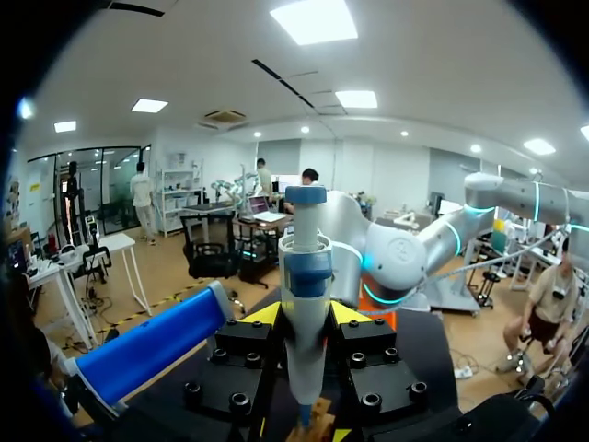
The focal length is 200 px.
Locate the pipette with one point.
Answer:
(306, 268)

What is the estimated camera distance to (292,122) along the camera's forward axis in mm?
3781

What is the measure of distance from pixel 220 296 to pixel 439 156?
566.6 centimetres

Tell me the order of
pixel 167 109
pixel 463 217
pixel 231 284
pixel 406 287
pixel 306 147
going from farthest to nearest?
pixel 306 147, pixel 167 109, pixel 231 284, pixel 463 217, pixel 406 287

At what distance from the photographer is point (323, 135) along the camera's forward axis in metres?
4.951

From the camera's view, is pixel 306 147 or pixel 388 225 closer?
pixel 388 225

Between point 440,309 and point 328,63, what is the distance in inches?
121.38

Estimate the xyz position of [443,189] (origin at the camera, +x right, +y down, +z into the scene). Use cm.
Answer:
(369.6, -108.5, 415.4)

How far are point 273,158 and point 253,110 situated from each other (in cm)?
269.8

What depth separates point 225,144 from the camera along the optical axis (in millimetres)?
5031

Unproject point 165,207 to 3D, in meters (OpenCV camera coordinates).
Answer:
(-3.092, -0.502, 3.555)

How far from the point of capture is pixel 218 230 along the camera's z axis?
1.439 metres

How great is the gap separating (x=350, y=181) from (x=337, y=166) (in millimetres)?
617

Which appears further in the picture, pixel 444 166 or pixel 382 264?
pixel 444 166

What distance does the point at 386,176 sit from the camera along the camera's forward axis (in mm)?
4719

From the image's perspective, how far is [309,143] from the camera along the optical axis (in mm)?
5415

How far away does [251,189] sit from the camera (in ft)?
11.762

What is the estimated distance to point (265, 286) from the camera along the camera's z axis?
2153 mm
